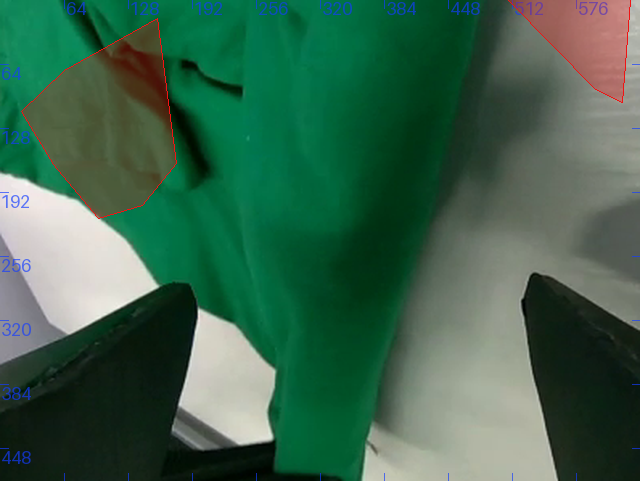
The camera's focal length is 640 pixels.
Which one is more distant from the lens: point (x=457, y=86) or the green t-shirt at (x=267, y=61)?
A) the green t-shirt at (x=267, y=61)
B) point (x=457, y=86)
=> A
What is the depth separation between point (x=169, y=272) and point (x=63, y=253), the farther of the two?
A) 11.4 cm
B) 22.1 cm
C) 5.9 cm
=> B
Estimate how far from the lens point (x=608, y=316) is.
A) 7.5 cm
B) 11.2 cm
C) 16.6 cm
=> B
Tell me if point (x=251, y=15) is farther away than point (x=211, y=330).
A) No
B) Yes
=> A
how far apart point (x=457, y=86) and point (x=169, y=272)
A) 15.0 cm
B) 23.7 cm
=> B
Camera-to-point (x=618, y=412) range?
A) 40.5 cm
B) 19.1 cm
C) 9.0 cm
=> C
